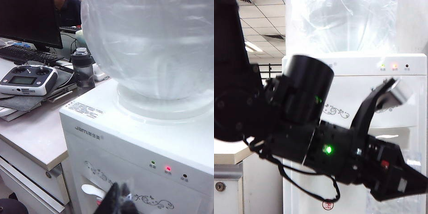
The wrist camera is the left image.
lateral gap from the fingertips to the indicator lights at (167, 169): Right by 4.8 cm.
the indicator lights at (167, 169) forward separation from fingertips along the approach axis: 14.2 cm.
